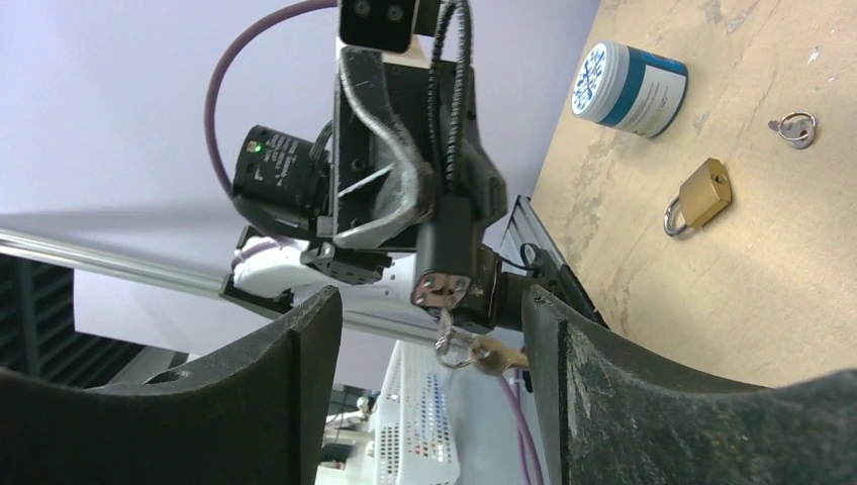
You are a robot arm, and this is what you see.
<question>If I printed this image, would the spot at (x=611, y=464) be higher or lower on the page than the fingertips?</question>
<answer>lower</answer>
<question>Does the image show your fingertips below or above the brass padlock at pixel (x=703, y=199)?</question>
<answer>below</answer>
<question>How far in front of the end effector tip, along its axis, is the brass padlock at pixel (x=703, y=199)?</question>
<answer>approx. 0.119 m</answer>
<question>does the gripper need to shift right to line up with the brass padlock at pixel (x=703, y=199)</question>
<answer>yes</answer>
